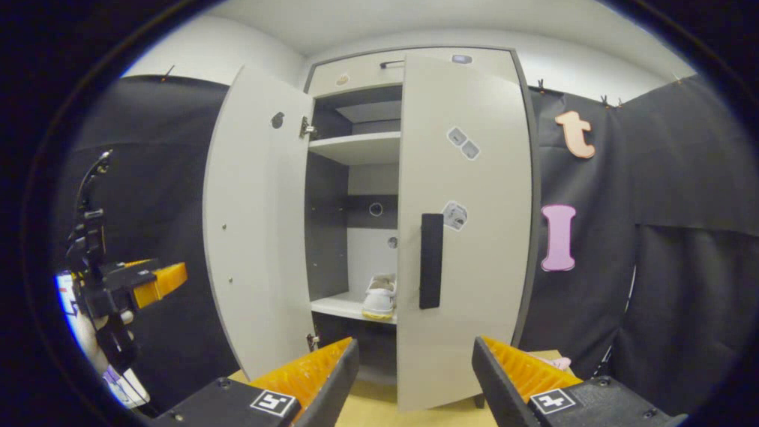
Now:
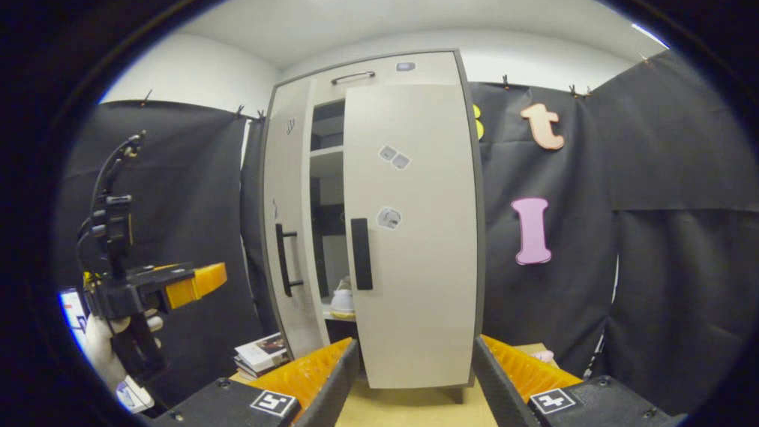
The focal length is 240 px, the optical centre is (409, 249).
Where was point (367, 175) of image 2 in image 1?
[427, 167]
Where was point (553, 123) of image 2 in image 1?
[585, 132]
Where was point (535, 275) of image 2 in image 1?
[557, 282]
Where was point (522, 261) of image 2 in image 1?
[546, 268]
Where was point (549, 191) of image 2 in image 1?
[577, 200]
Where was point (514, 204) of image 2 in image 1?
[544, 210]
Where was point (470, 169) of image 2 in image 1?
[530, 173]
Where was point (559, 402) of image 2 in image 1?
on the gripper
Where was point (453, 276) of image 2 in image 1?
[503, 282]
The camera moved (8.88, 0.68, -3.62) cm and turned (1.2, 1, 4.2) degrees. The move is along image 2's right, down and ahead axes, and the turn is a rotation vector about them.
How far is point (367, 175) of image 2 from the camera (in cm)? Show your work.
In image 1: (427, 167)
Lens distortion: too large to triangulate
Depth ≈ 42.2 cm
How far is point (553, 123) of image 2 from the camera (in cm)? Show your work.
In image 1: (585, 132)
Lens distortion: too large to triangulate
Depth ≈ 84.8 cm
